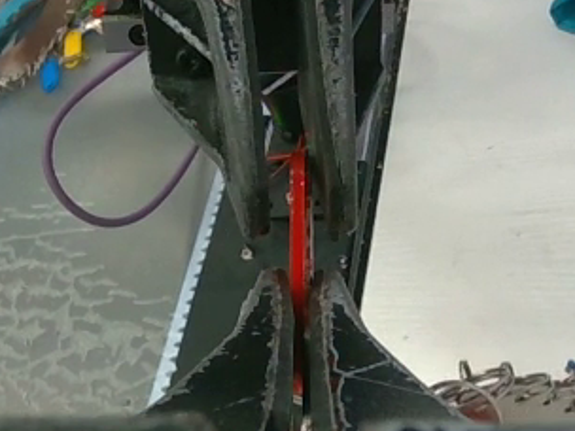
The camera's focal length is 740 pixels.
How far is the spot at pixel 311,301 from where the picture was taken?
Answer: About 12.5 centimeters.
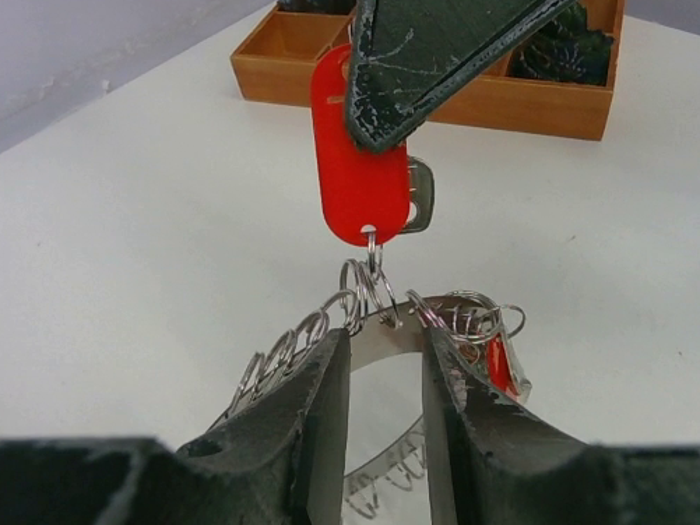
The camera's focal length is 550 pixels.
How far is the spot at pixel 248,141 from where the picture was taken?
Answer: About 51.9 centimeters.
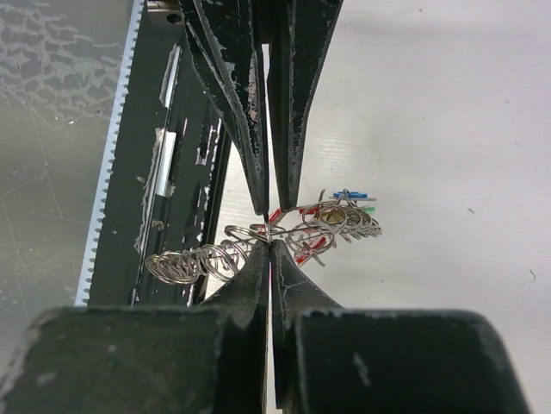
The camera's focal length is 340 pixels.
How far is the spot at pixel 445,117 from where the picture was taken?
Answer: About 33.3 centimeters.
